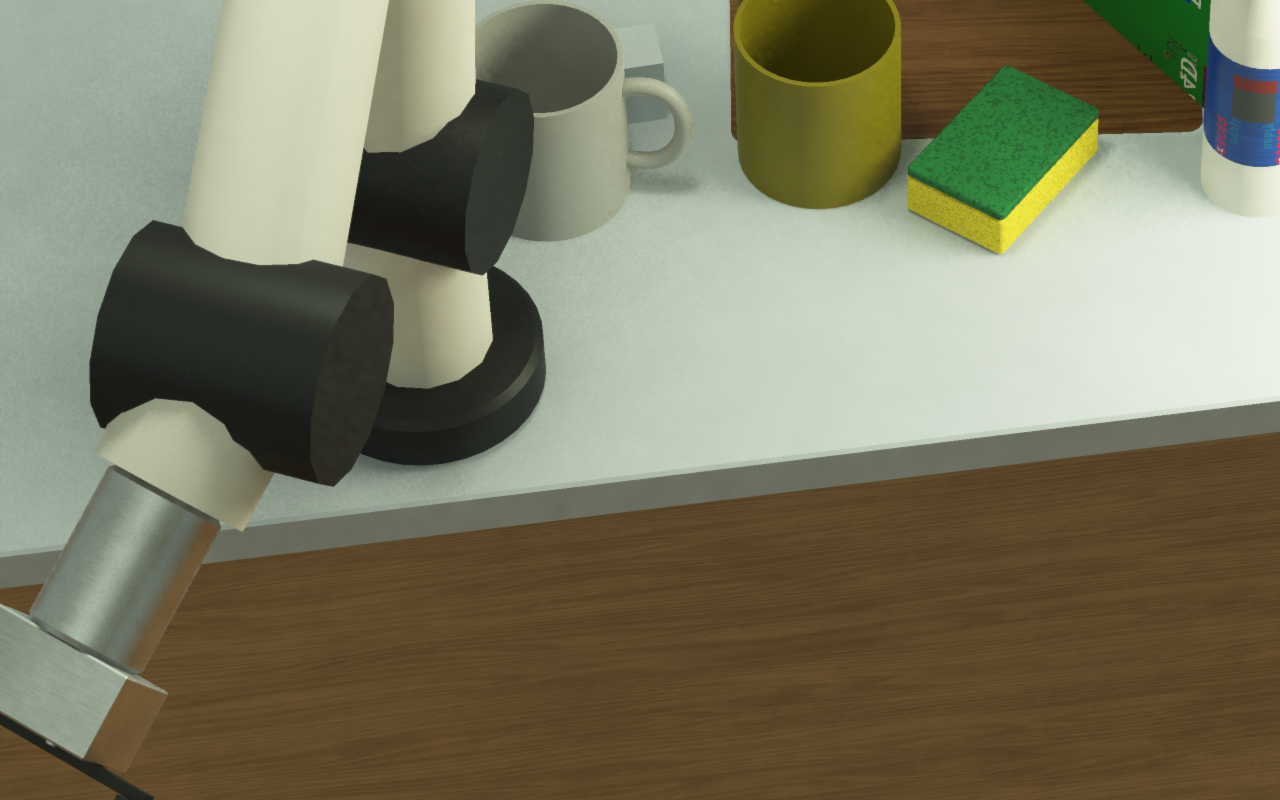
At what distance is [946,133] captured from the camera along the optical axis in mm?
2856

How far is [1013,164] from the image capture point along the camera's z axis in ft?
9.313

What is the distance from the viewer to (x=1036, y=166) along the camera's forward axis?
9.308 feet

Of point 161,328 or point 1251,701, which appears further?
point 1251,701

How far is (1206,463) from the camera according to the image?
3.771 metres

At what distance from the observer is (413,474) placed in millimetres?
2755

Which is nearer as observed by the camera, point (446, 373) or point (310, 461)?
point (310, 461)

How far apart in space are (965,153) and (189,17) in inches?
18.30

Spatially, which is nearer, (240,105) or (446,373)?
(240,105)

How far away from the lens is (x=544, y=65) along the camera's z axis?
288.0 centimetres

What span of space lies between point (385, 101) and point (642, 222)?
11.82 inches

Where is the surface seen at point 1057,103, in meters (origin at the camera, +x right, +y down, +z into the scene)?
(0.229, -0.163, 2.868)

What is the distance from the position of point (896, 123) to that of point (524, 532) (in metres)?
0.955

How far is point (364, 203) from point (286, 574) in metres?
1.132

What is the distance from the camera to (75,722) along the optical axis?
2.292m

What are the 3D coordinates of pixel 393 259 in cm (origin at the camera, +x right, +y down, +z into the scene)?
(-12.6, -7.2, 267.4)

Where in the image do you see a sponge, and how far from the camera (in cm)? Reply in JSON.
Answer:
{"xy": [1002, 159], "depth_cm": 284.1}

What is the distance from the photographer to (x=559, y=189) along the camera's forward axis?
9.288 feet
